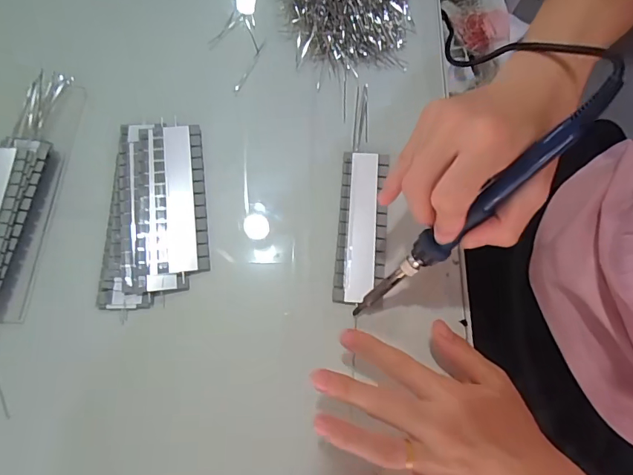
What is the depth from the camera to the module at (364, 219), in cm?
36.2
